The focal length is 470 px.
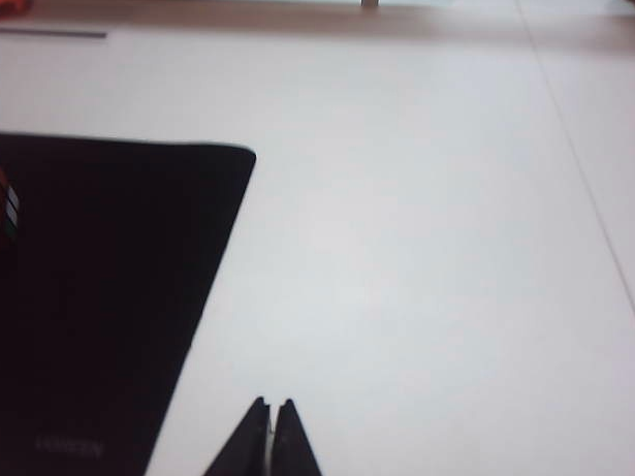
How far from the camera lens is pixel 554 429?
0.248 meters

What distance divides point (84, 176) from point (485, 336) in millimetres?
337

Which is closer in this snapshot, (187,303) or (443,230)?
(187,303)

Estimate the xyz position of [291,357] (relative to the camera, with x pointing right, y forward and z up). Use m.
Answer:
(-0.015, 0.280, -0.071)

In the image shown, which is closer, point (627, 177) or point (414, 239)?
point (414, 239)

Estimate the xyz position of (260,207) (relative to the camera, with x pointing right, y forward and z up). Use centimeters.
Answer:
(-4.5, 37.2, 2.5)

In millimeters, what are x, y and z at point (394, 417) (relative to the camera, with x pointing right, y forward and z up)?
(42, 254, -97)

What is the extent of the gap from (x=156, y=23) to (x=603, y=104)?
0.538 m

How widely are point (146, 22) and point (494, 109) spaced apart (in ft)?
1.494

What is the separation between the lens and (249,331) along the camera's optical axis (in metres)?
0.292

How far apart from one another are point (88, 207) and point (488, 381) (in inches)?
12.34

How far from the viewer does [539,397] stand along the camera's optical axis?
0.261m

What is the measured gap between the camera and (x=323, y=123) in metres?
0.453

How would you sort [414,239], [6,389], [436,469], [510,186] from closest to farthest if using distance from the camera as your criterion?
[436,469] < [6,389] < [414,239] < [510,186]

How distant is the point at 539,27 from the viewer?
59.6 cm

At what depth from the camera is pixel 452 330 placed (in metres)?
0.290

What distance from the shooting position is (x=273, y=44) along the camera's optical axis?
1.873ft

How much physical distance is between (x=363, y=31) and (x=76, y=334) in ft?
1.598

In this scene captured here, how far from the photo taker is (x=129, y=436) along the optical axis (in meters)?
0.246

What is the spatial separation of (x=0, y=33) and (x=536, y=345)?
707 millimetres

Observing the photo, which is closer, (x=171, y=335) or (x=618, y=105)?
(x=171, y=335)

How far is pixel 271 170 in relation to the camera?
40.3 cm

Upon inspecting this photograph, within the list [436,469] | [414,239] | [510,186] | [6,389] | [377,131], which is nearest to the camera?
[436,469]
